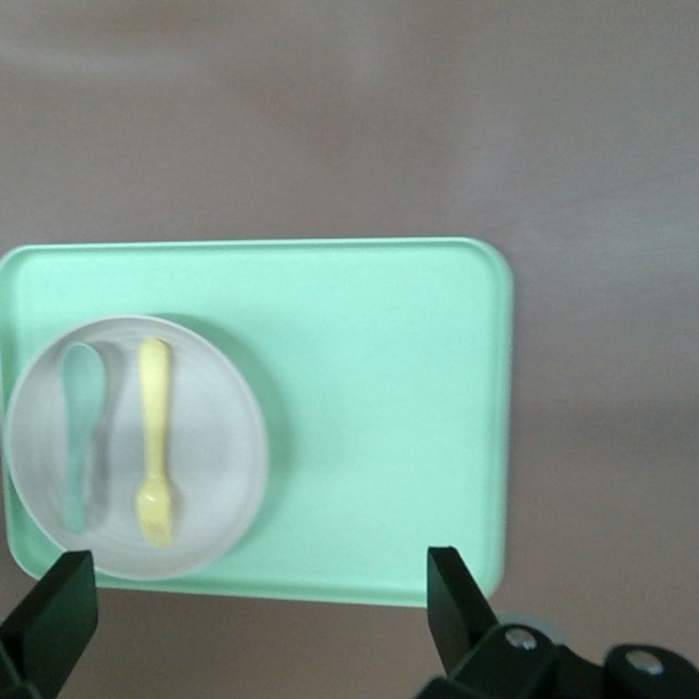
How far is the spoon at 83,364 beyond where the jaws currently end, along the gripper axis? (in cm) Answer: Around 24.9 cm forward.
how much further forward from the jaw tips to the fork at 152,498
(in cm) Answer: Approximately 25.0 cm.
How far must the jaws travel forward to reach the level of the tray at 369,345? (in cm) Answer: 24.1 cm from the fingertips.
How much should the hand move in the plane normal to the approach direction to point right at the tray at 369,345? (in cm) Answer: It's 6.2 cm right and 3.6 cm up.
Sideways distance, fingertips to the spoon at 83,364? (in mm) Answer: 143 mm left, roughly.
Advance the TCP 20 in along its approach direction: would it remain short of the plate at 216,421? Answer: no
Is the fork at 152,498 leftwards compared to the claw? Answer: yes
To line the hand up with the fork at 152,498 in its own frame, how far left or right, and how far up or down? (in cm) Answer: Move 9.7 cm left and 7.9 cm down.
